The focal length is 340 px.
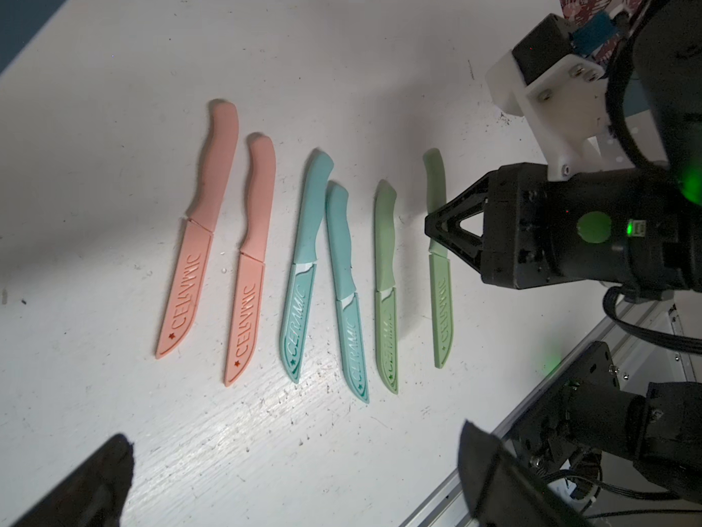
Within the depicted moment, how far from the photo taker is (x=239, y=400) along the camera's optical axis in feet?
0.79

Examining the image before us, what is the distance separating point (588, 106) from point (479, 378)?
0.836ft

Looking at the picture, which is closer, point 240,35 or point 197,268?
point 197,268

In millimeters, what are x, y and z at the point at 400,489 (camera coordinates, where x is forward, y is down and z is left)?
(318, 186, -40)

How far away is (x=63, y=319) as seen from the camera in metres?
0.18

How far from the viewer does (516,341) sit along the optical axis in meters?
0.42

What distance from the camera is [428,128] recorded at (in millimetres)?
360

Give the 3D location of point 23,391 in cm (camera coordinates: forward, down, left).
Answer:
(17.0, 6.9, 18.7)

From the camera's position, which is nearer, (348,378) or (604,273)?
(604,273)

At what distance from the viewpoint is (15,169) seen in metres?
0.17

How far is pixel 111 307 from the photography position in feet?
0.64

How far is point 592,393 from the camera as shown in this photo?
0.43 meters

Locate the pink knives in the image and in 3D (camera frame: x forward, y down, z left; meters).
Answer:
(218, 175), at (0.234, -0.060, 0.096)

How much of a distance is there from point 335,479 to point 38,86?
0.33m

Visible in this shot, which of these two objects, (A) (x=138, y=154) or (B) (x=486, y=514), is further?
(A) (x=138, y=154)

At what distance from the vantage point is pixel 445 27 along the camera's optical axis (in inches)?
15.04

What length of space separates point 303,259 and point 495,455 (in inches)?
7.92

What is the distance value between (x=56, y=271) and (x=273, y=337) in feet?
0.48
